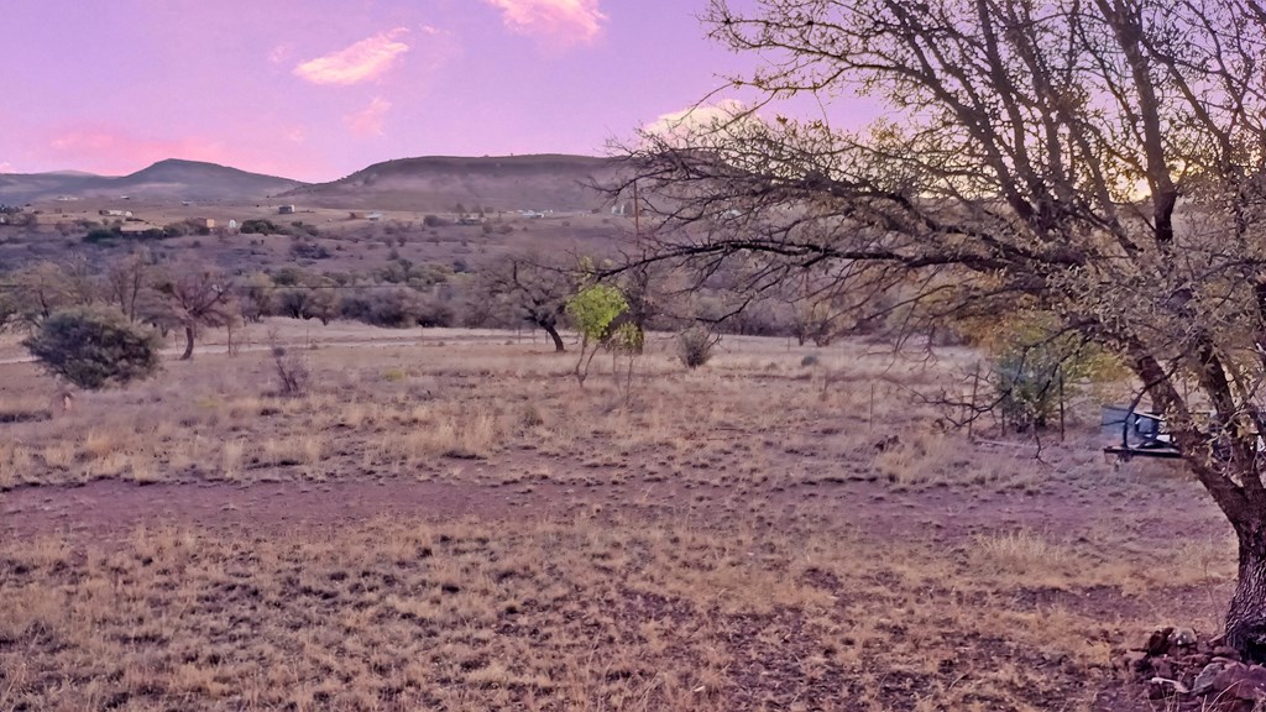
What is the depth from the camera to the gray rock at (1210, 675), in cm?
446.9
